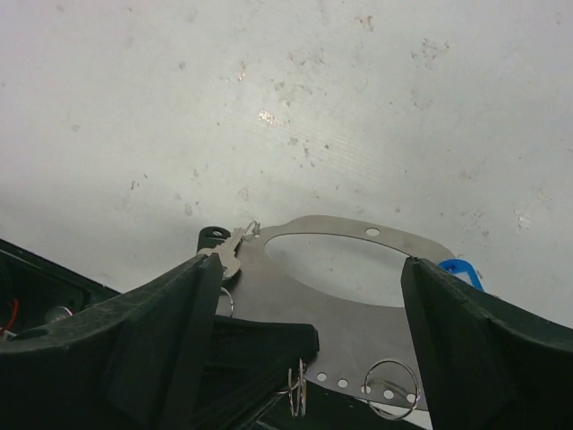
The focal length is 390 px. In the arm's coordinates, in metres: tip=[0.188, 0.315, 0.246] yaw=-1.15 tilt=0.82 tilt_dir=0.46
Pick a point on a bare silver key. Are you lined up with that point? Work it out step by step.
Bare silver key: at (232, 270)
Spot straight below the gripper: (322, 219)
Error right in the picture ≈ -0.048 m
Error up in the picture ≈ -0.018 m
Picture right, in the arm's axes = (cos(yaw), sin(yaw)) = (cos(-1.15), sin(-1.15)) = (0.408, -0.913)
Picture up, in the arm's axes = (-sin(yaw), cos(yaw)) = (0.913, 0.408)
Move = error right × picture right + error up × picture up = -0.048 × (0.408, -0.913) + (-0.018) × (0.913, 0.408) = (-0.036, 0.036) m
Goal = tip + move = (0.188, 0.315) + (-0.036, 0.036) = (0.152, 0.351) m
Length of the move = √((-0.036)² + 0.036²) = 0.051 m
Lined up (within 0.02 m)? 0.051 ≥ 0.02, so no
